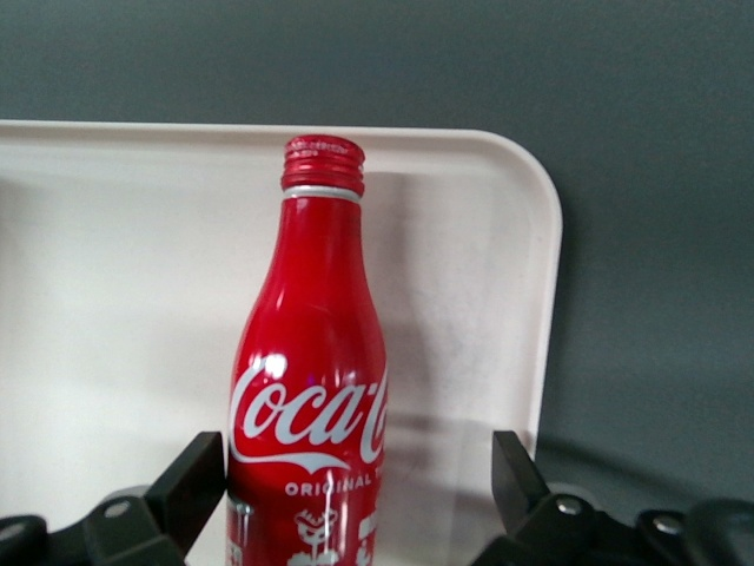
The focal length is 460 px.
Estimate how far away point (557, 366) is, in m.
0.169
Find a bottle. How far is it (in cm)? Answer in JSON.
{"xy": [310, 383], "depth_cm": 13.1}
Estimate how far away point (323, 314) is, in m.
0.137
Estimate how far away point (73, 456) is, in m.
0.219
